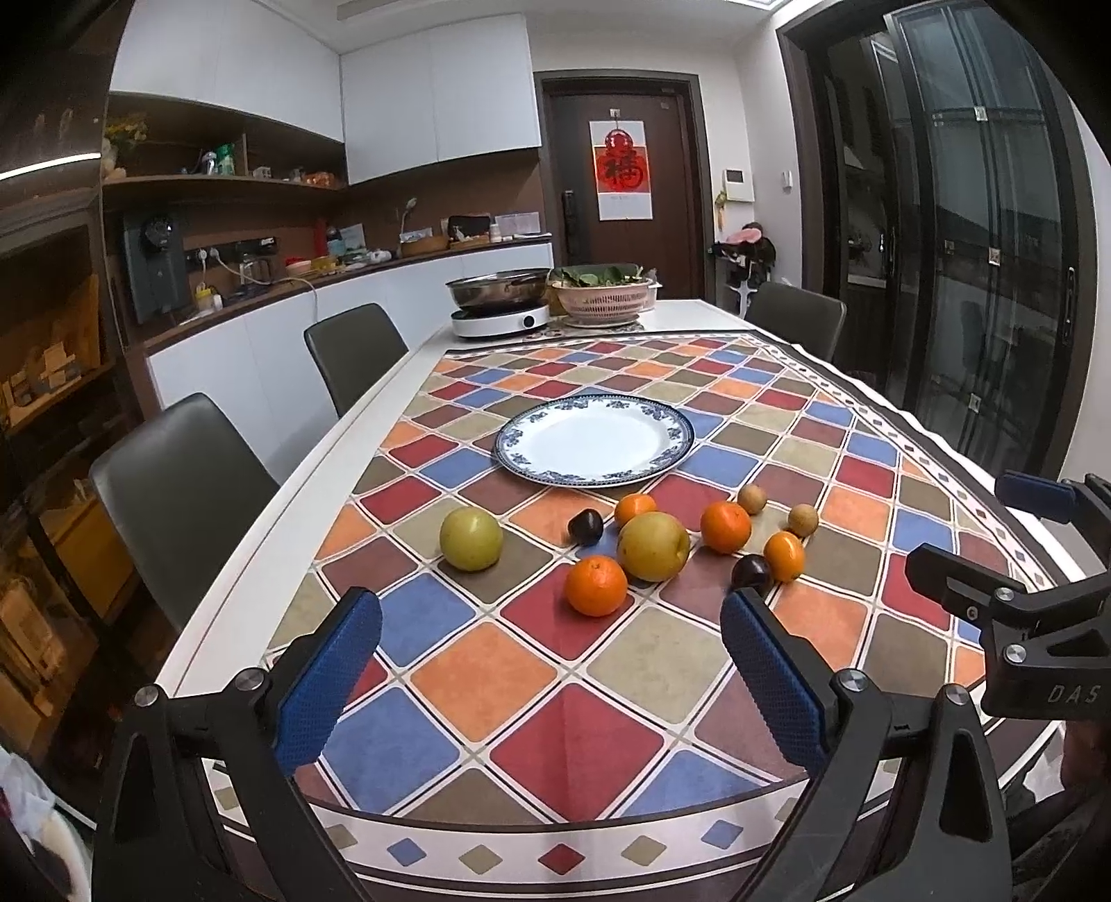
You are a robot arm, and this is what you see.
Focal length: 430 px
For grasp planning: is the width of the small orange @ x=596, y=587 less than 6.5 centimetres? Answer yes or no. Yes
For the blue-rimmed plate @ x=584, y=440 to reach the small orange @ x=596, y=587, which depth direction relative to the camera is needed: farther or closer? Closer
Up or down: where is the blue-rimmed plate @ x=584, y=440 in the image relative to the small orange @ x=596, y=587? Up
